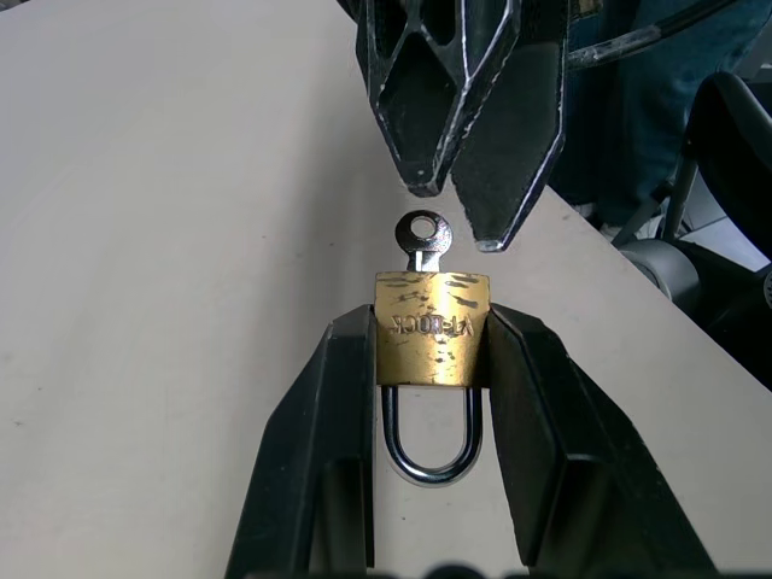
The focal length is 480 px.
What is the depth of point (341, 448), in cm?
6.1
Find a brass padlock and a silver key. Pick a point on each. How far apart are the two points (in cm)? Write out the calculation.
Brass padlock: at (432, 329), depth ≈ 8.7 cm
Silver key: at (425, 237), depth ≈ 9.8 cm
Difference in the image plane ≈ 1.8 cm
Depth difference = 9.8 − 8.7 = 1.1 cm
Straight-line distance = √(difference in the image plane² + depth difference²) = √(1.8² + 1.1²) = 2.1 cm
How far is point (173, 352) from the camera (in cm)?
21.7
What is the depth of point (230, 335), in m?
0.22
